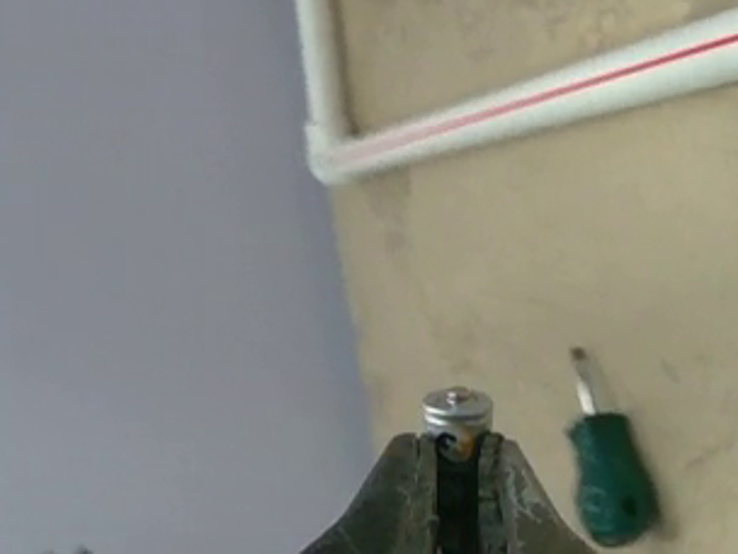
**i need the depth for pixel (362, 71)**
Around 753 millimetres

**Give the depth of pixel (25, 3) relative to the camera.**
Around 856 millimetres

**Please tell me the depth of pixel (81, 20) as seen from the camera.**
Around 867 millimetres

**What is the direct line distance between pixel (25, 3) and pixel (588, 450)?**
Around 604 millimetres

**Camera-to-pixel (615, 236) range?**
Around 476 millimetres

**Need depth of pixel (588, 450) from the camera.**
Around 479 millimetres

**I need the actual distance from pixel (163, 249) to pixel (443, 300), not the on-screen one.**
Around 279 millimetres

